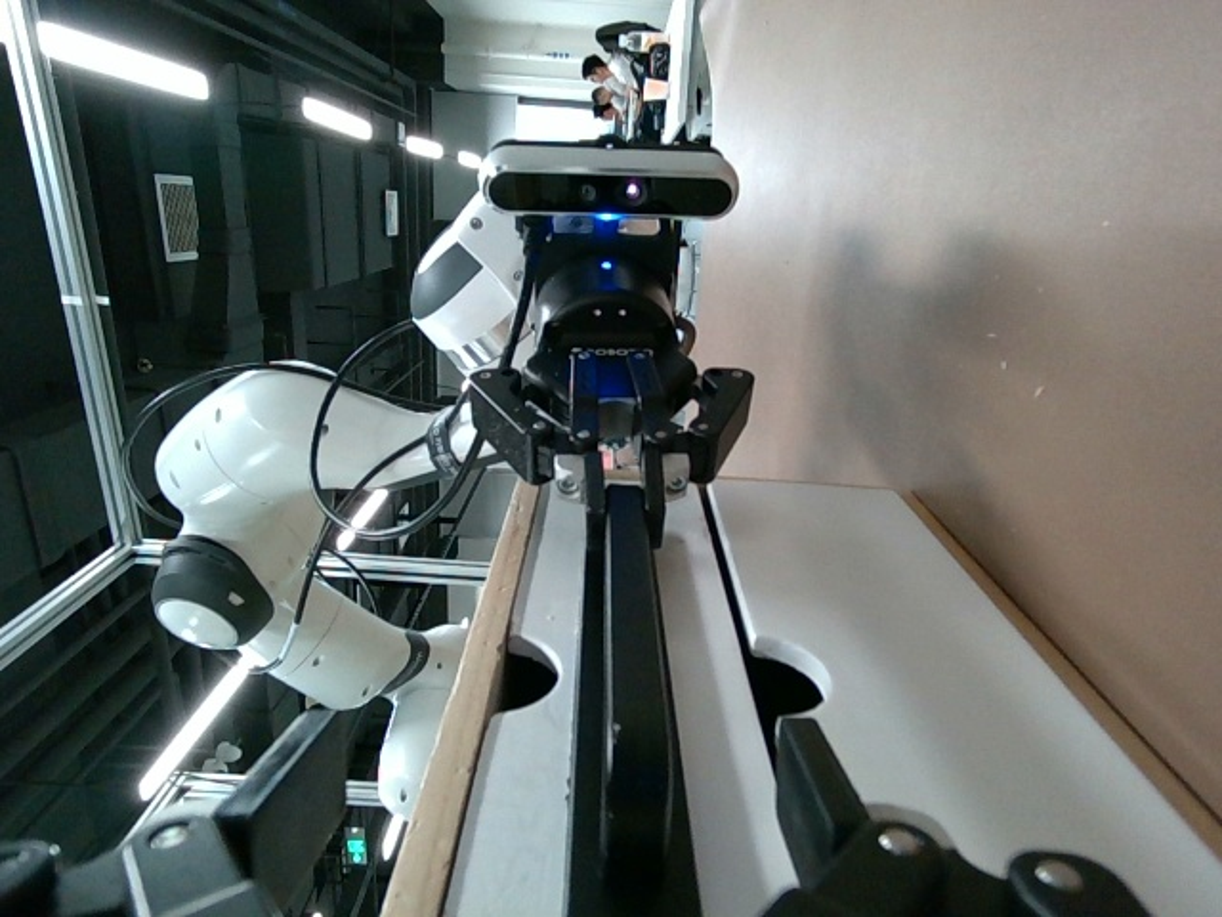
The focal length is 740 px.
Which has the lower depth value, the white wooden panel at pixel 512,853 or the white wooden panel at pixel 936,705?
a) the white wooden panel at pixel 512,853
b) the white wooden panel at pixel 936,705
a)
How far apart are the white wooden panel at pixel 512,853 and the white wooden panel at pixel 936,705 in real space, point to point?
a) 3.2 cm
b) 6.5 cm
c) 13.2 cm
c)
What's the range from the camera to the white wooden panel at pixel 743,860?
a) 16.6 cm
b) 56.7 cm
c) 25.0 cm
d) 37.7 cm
a)
